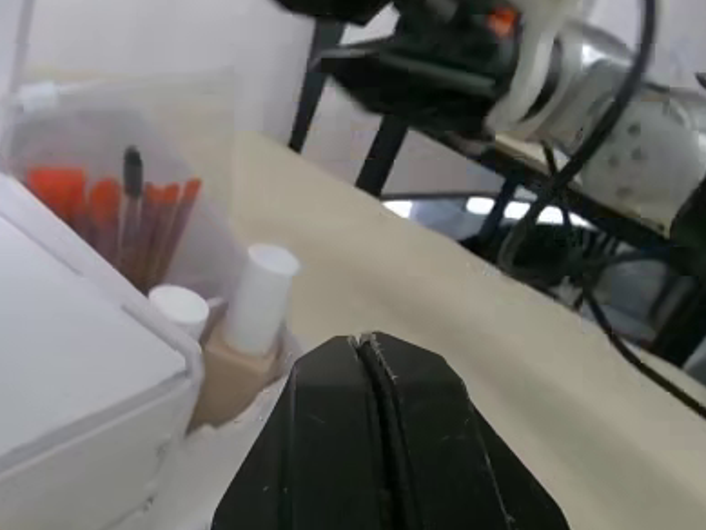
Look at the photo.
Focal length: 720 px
> Hey, which is nearer the camera, the spot at [418, 360] or the spot at [66, 333]? Tell me briefly.
the spot at [418, 360]
> What's the length of the vector from the spot at [26, 480] to the spot at [73, 316], in cm? Tell me briefly.
Close to 5.9 centimetres.
> Estimate the extra distance from the camera to the spot at [647, 120] compared with the spot at [396, 447]. Answer in cm. Tell me briefly.
Around 26.0 centimetres deeper.
> camera to the spot at [26, 480] distance pls
Answer in cm. Tell me briefly.
Roughly 16.9 centimetres.
> Which sits closer to the camera, the spot at [320, 443] or the spot at [73, 316], in this frame? Tell me briefly.
The closer one is the spot at [320, 443].
> Could you tell me how far apart the spot at [396, 447] and the spot at [320, 443] really are, in cm? Tell me briefly.
It's about 0.7 centimetres.
> If you measured straight from the spot at [647, 120] to the spot at [418, 360] with a ruler, what would you get, in cm? Tell me briefly.
About 28.3 centimetres apart.
